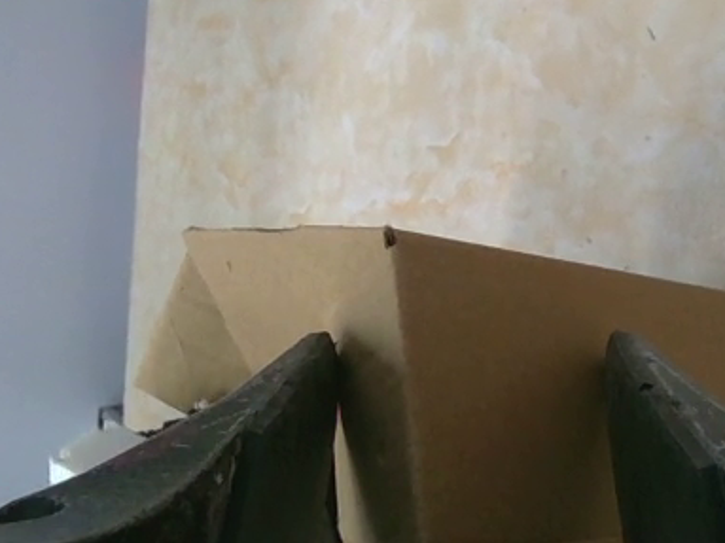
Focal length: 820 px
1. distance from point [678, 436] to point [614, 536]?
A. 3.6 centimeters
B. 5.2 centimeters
B
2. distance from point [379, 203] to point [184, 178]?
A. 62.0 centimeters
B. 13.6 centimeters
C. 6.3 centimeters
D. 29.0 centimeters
D
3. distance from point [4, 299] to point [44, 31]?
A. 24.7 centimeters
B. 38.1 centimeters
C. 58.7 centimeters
A
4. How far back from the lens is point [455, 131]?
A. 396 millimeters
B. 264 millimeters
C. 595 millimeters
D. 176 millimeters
A
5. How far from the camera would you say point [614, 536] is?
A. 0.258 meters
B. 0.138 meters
B
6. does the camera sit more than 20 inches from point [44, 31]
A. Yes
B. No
A
